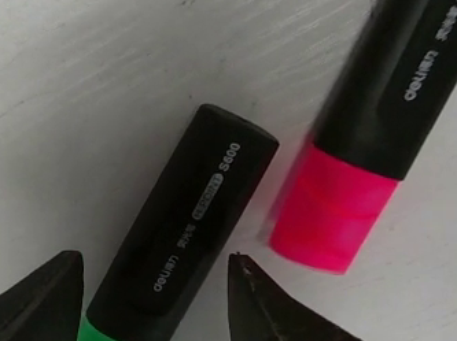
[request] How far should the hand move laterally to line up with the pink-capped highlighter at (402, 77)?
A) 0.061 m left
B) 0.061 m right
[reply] B) 0.061 m right
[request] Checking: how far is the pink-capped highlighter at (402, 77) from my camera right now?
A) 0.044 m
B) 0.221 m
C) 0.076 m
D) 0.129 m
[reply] D) 0.129 m
